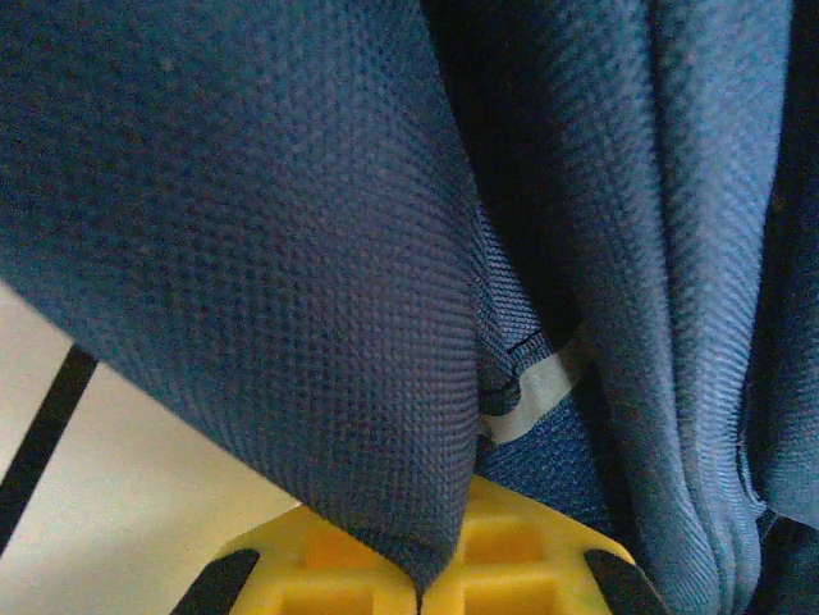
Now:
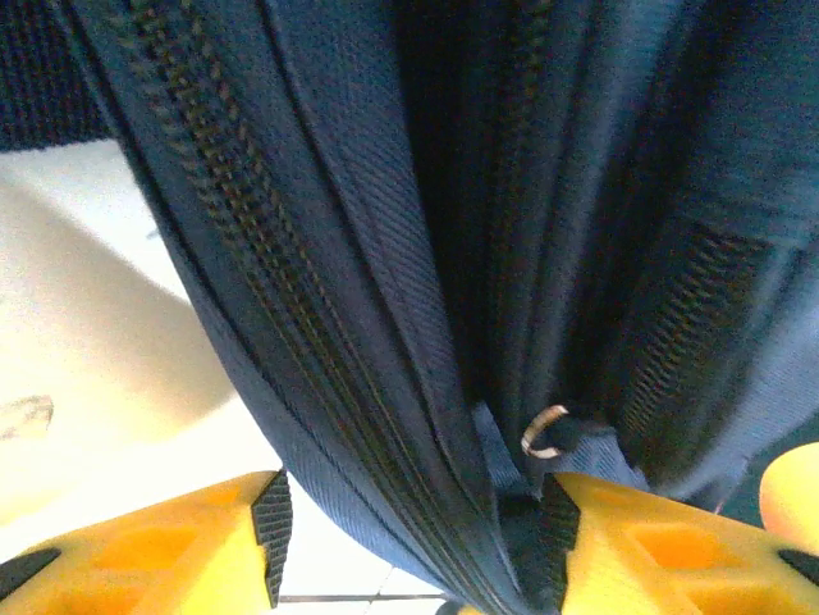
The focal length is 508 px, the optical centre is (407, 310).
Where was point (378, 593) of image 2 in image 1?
out of view
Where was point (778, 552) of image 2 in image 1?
on the gripper
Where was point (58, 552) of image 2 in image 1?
on the gripper
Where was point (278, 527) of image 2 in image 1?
on the gripper
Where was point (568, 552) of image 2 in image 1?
on the gripper
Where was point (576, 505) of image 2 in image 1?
on the gripper
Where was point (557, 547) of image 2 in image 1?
on the gripper
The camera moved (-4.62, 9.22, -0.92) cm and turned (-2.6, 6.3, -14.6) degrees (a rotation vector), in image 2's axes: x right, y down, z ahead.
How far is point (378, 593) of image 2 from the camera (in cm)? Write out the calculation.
Same point in image 1: out of view, so can't triangulate
Depth by eye ≈ 19.9 cm
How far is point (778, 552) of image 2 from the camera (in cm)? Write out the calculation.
Same point in image 1: it moves with the camera, so can't triangulate
Depth by eye ≈ 6.2 cm
